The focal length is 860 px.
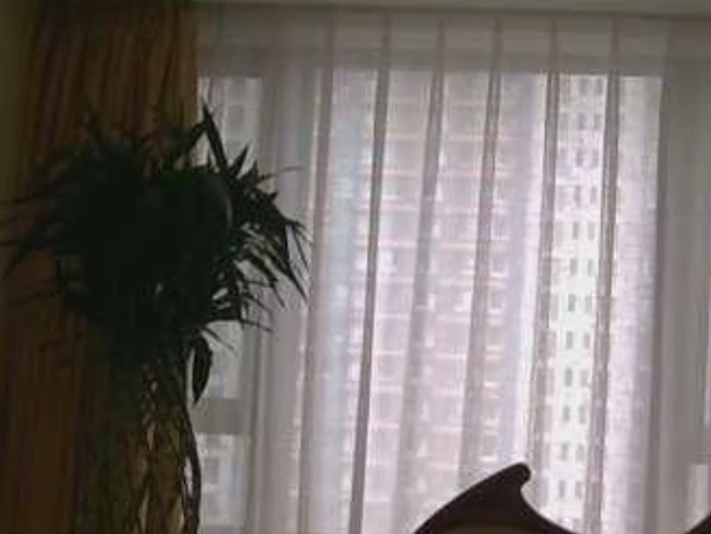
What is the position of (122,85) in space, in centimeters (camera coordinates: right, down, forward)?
(-75.1, -58.4, 301.0)

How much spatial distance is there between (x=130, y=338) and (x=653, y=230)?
1646 mm

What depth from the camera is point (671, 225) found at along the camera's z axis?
272.5 centimetres

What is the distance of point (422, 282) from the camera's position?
2857 millimetres

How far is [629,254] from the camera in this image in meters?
2.735

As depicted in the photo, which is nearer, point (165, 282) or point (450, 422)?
point (165, 282)

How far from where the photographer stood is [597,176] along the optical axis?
2.798 meters

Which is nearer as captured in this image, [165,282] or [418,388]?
[165,282]

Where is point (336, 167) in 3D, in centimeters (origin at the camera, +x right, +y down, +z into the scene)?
(-5.8, -33.1, 299.0)

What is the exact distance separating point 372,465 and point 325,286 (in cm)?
62.4

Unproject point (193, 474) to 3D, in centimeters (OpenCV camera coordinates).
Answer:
(-41.9, 54.1, 224.1)

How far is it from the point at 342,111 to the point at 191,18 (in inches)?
22.75

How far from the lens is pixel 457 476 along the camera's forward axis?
2.719 meters

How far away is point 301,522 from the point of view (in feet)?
9.229

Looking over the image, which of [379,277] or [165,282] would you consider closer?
[165,282]

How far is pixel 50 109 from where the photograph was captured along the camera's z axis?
3.039 metres

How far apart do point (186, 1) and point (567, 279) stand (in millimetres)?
1557

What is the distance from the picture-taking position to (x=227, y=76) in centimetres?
312.8

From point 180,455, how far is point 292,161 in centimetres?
117.4

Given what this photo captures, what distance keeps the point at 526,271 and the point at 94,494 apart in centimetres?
147.4

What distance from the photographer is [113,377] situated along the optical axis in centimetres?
217.6
